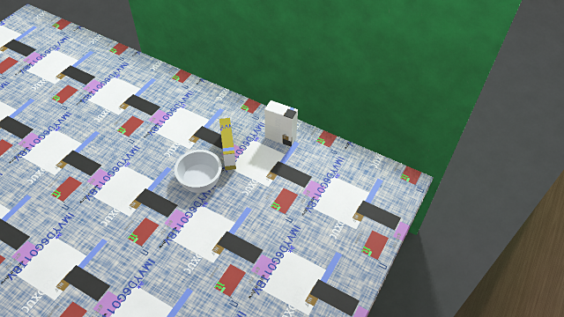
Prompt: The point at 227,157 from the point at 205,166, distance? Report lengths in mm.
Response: 53 millimeters

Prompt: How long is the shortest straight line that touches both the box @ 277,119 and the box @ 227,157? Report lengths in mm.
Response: 59 millimeters

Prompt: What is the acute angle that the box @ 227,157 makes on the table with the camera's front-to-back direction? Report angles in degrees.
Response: 10 degrees

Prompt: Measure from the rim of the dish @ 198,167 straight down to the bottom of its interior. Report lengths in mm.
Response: 25 millimeters

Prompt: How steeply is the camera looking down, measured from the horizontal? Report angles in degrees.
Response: 52 degrees

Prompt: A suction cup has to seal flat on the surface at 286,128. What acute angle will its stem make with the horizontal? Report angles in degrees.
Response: 0 degrees

